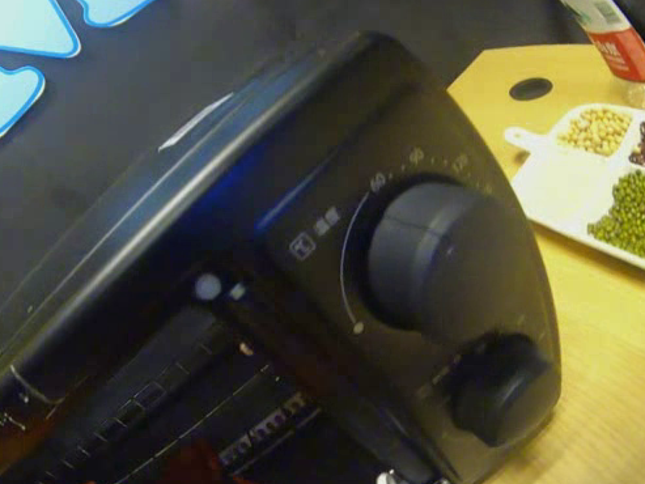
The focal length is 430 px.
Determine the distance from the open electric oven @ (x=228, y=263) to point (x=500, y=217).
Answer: 0.061 metres
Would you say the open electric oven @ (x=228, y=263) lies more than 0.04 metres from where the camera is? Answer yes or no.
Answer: Yes
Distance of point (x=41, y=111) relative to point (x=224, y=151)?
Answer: 0.413 metres
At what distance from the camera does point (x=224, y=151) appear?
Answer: 0.071 metres
